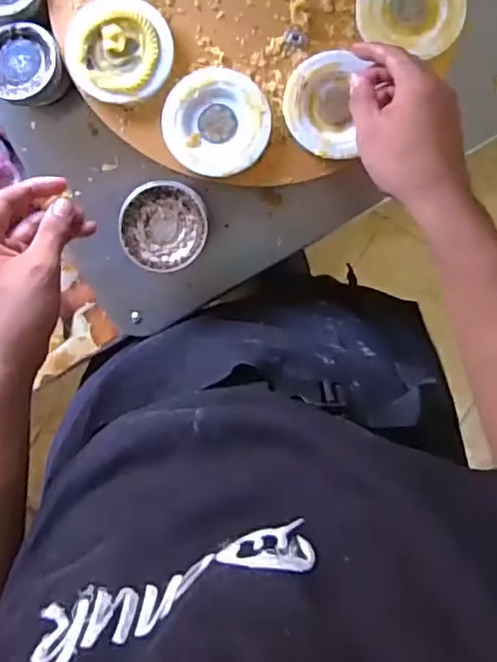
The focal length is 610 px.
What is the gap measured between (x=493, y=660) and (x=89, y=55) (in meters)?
0.50

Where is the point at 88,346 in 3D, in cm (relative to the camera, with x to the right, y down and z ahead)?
(-18.2, 0.7, 71.3)

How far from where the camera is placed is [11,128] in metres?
0.59

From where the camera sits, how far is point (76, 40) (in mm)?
507

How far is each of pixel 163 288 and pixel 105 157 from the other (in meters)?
0.15

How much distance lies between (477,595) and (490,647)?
19 mm

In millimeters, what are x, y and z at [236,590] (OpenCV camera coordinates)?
(-5, 84, 248)

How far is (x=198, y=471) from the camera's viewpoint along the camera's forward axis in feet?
1.16

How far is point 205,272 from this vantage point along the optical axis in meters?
0.65

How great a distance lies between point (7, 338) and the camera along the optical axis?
413mm

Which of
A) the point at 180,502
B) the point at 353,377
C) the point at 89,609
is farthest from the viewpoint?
the point at 353,377

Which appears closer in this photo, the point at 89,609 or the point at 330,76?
the point at 89,609

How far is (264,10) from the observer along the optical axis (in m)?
0.52

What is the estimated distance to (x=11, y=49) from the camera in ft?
1.72

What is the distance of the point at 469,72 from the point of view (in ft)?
2.00

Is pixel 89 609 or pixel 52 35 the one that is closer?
pixel 89 609

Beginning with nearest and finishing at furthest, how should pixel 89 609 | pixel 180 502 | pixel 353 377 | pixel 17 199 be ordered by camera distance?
pixel 89 609 → pixel 180 502 → pixel 17 199 → pixel 353 377

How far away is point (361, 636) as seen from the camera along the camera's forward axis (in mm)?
239

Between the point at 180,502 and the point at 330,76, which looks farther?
the point at 330,76

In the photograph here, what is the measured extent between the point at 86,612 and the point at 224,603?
7.8cm

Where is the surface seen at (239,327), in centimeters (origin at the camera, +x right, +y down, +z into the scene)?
(-0.9, -1.0, 55.0)

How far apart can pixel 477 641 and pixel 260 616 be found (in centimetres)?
7.5

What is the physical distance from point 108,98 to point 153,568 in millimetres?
392
